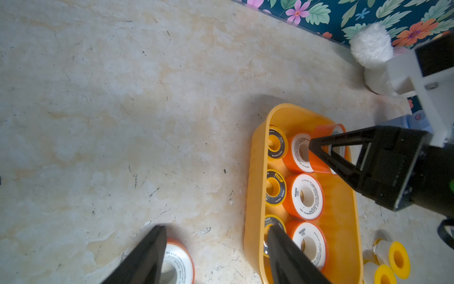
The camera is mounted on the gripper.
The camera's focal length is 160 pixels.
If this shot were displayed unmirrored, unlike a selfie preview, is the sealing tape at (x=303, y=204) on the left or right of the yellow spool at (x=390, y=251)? Left
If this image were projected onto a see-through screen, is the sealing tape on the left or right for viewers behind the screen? Left
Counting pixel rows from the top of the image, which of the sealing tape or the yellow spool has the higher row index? The yellow spool
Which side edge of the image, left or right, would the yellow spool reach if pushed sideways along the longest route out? Left
